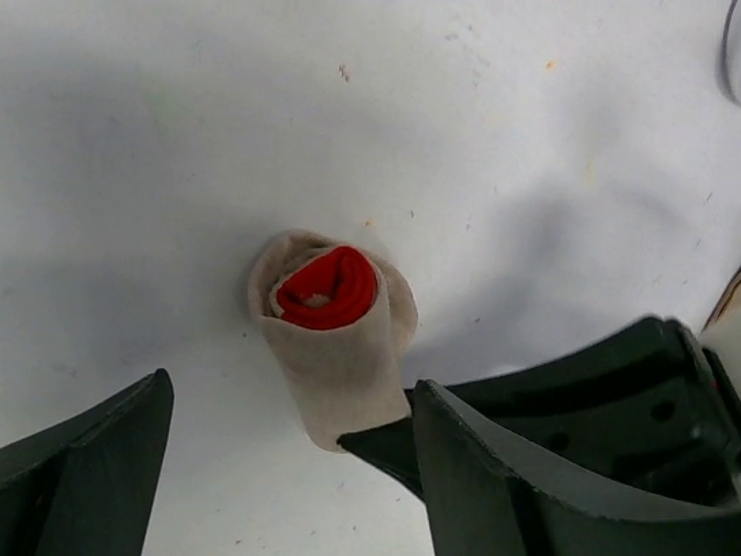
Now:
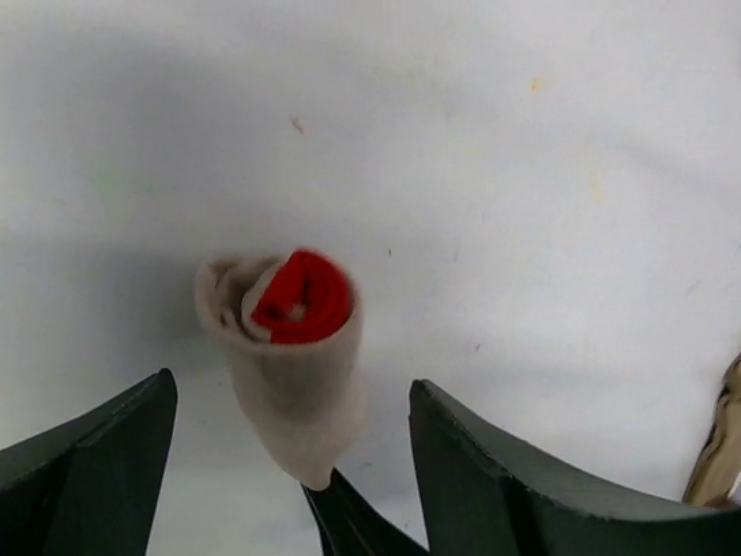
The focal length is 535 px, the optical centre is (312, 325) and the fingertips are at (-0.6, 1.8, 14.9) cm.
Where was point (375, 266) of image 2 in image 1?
[400, 226]
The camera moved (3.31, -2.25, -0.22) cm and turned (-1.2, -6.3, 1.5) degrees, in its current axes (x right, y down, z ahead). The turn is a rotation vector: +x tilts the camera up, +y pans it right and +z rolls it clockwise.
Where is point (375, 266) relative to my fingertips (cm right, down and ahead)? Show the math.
In image 1: (400, 226)
Lens distortion: small
Without the rotation = (400, 226) rotated by (1.2, 6.3, -1.5) degrees = (459, 209)
Disparity in x = 459 - 375 = 84 px
Pixels from centre = 459 - 312 = 147 px
Depth = (focal length * move right - pixels from centre * move ahead) / disparity = (535 * 3.31 - 147 * (-0.22)) / 84 = (1770.85 - (-32.34)) / 84 = 1803.19 / 84 = 21.5 cm
Right of the camera = (x - centre x) * depth / focal length = (375 - 312) * 21.5 / 535 = 2.5 cm
Down from the camera = (y - centre y) * depth / focal length = (266 - 325) * 21.5 / 535 = -2.4 cm
From the fingertips = (right, down, depth) - fingertips = (2.5, -2.4, 21.5) - (-0.6, 1.8, 14.9) = (3.1, -4.2, 6.6) cm
Is that point where the fingertips would close? no
